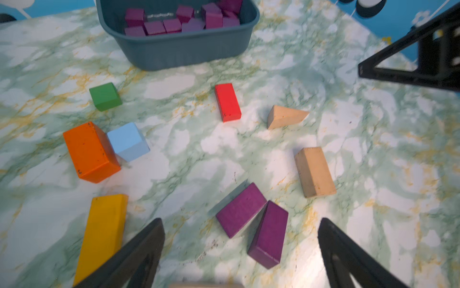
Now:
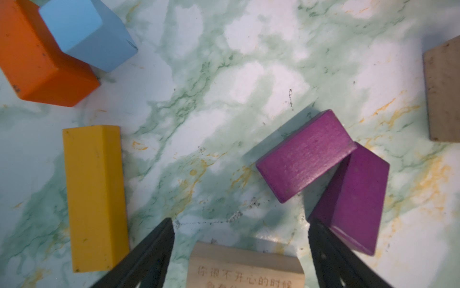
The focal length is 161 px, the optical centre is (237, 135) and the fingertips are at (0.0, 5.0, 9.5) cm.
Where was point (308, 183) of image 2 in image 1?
[244, 224]
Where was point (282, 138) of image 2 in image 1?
[231, 199]
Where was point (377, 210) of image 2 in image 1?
[281, 236]
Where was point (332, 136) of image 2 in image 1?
[255, 196]
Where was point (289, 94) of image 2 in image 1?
[234, 175]
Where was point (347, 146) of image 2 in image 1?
[263, 201]
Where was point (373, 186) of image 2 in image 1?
[279, 224]
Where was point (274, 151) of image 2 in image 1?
[225, 206]
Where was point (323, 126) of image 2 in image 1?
[250, 190]
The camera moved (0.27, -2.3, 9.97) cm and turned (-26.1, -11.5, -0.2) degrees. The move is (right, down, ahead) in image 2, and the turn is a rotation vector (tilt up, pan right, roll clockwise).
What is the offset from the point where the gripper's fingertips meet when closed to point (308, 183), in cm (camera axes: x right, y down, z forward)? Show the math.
Match in image 1: (244, 224)
Lens distortion: small, but non-square pixels can throw off triangulation
Estimated depth ≈ 10.3 cm
Right of the camera ≈ 4.5 cm
Down from the camera ≈ 2.9 cm
From the fingertips = (right, down, depth) − fingertips = (4.5, 2.9, 10.3) − (0.0, 5.0, 9.5) = (4.5, -2.1, 0.8) cm
Between the fingers? no
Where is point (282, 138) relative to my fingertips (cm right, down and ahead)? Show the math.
Match in image 1: (231, 199)
Lens distortion: small
Corrected for the turn = (231, 199) rotated by (26.1, 11.5, 0.2) degrees = (263, 123)
Parallax in x = 263 − 282 = -19 px
Pixels from centre = 263 − 237 = 26 px
Depth = (focal length × move right − pixels from centre × move ahead) / parallax = (161 × 0.27 − 26 × 9.97) / (-19) = (43.47 − 259.22) / (-19) = -215.75 / (-19) = 11.4 cm
Right of the camera = (x − centre x) × depth / focal length = (282 − 237) × 11.4 / 161 = 3.2 cm
Down from the camera = (y − centre y) × depth / focal length = (138 − 135) × 11.4 / 161 = 0.2 cm
From the fingertips = (right, down, depth) − fingertips = (3.2, 0.2, 11.4) − (0.0, 5.0, 9.5) = (3.2, -4.8, 1.9) cm
Between the fingers? no
